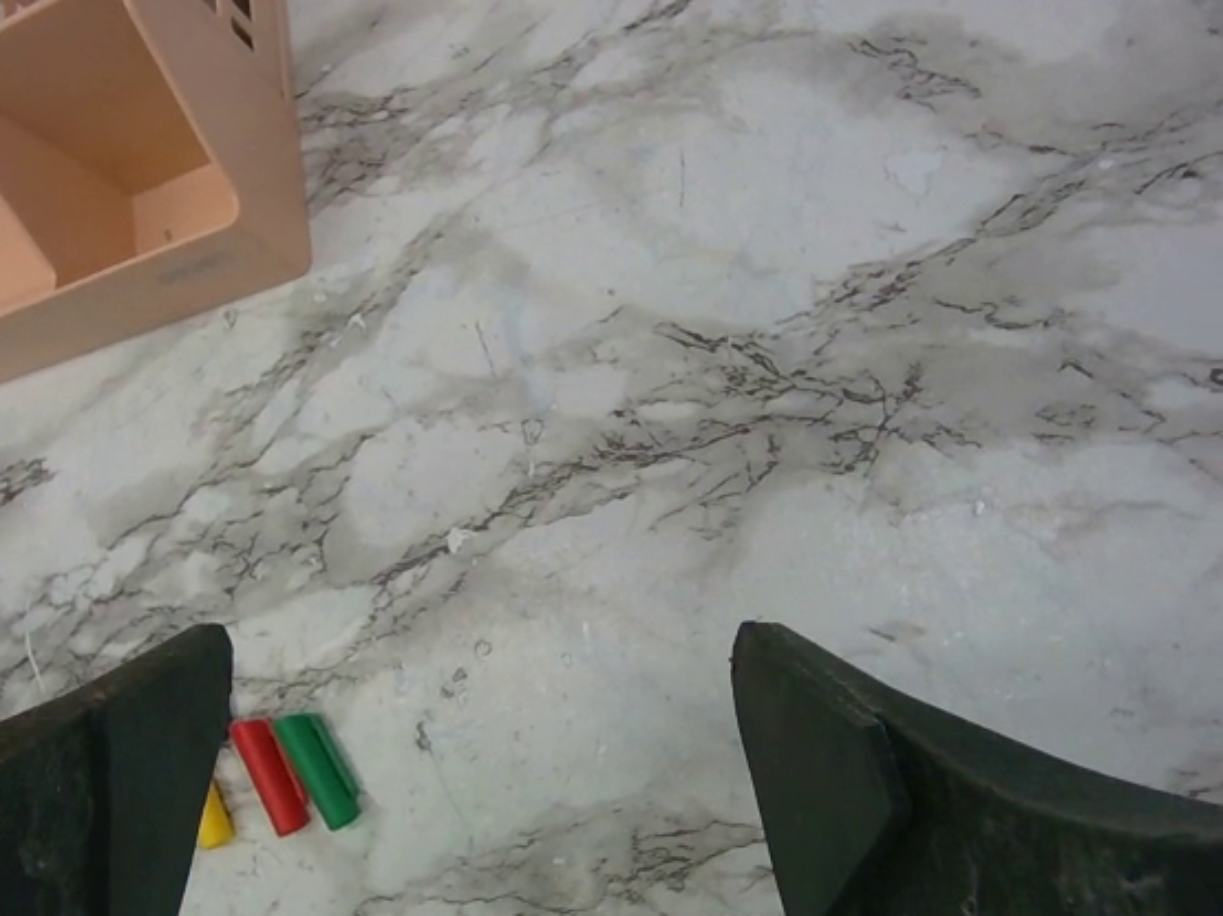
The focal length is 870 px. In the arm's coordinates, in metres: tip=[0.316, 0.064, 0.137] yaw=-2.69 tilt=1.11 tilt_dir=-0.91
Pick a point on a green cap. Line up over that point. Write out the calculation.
Green cap: pixel (303, 733)
Spot straight below the gripper: (649, 665)
Gap right in the image ≈ -0.116 m
Gap up in the image ≈ -0.021 m
Image right, in the arm's axes = (cos(yaw), sin(yaw)) = (cos(-2.69), sin(-2.69)) = (-0.900, -0.436)
Image up, in the arm's axes = (-sin(yaw), cos(yaw)) = (0.436, -0.900)
Move = gap right × image right + gap up × image up = -0.116 × (-0.900, -0.436) + (-0.021) × (0.436, -0.900) = (0.095, 0.069) m
Goal = tip + move = (0.316, 0.064) + (0.095, 0.069) = (0.411, 0.133) m
Distance to move = √(0.095² + 0.069²) = 0.117 m
Already lined up (within 0.02 m)? 0.117 ≥ 0.02, so no
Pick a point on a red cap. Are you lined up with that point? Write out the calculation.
Red cap: pixel (283, 795)
Spot straight below the gripper: (649, 665)
Gap right in the image ≈ -0.124 m
Gap up in the image ≈ -0.041 m
Image right, in the arm's axes = (cos(yaw), sin(yaw)) = (cos(-2.69), sin(-2.69)) = (-0.900, -0.436)
Image up, in the arm's axes = (-sin(yaw), cos(yaw)) = (0.436, -0.900)
Move = gap right × image right + gap up × image up = -0.124 × (-0.900, -0.436) + (-0.041) × (0.436, -0.900) = (0.094, 0.091) m
Goal = tip + move = (0.316, 0.064) + (0.094, 0.091) = (0.410, 0.155) m
Distance to move = √(0.094² + 0.091²) = 0.131 m
Lined up (within 0.02 m)? 0.131 ≥ 0.02, so no
